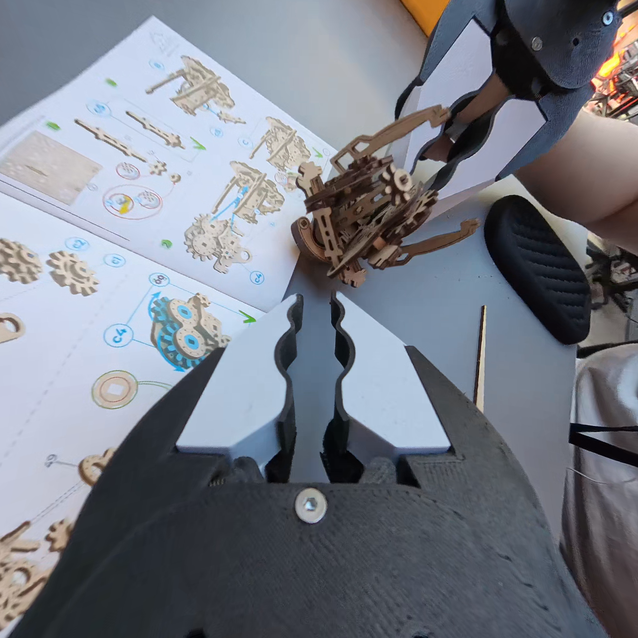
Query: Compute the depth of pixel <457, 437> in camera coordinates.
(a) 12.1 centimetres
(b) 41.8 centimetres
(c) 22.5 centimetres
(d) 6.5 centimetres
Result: (d) 6.5 centimetres
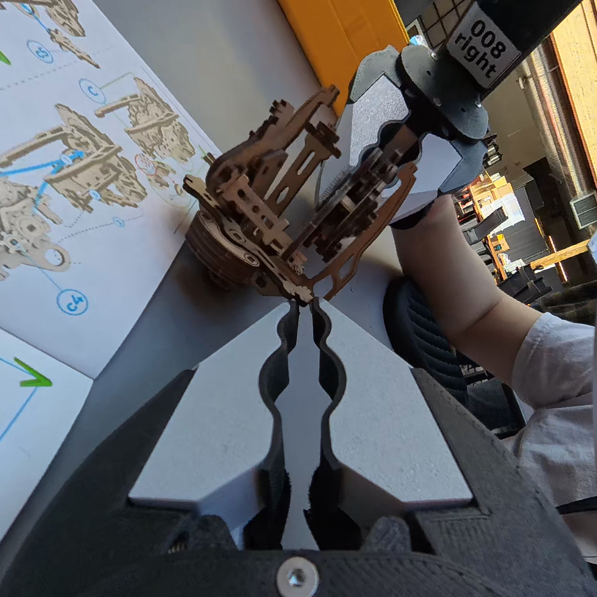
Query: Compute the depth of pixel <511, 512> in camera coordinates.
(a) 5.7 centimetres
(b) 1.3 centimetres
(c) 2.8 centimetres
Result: (a) 5.7 centimetres
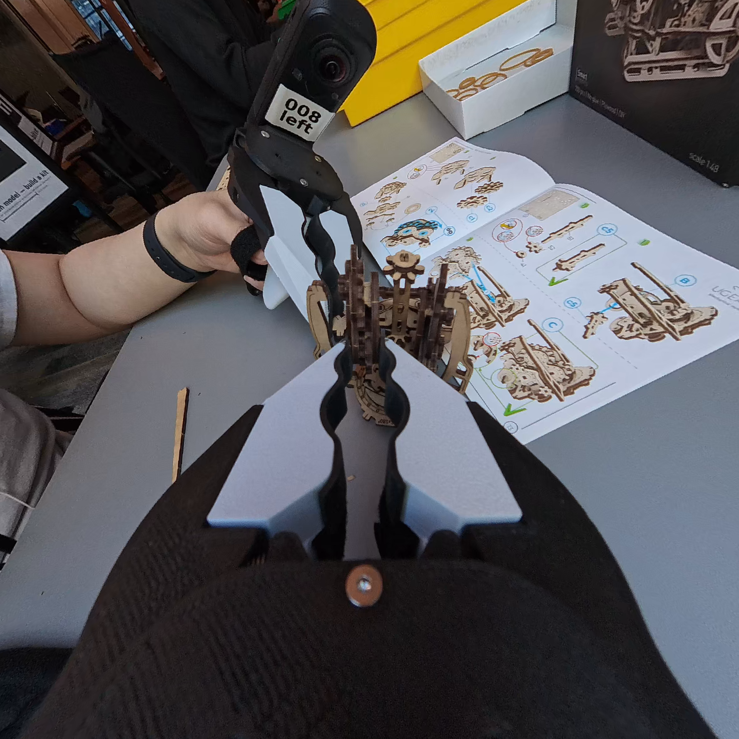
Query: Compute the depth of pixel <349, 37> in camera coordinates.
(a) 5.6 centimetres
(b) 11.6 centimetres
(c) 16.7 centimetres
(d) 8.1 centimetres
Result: (c) 16.7 centimetres
